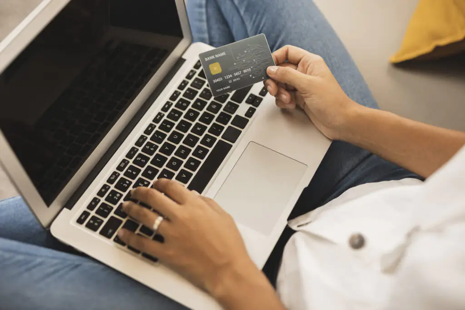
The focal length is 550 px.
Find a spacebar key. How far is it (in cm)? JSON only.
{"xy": [210, 166], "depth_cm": 69.5}
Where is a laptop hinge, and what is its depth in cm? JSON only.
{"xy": [123, 135], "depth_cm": 71.2}
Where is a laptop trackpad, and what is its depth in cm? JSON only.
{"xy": [259, 187], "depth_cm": 68.9}
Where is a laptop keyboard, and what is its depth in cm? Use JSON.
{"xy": [172, 152], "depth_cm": 70.0}
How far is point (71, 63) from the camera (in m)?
0.60
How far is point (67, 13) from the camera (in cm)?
58.0
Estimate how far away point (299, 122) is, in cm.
73.1
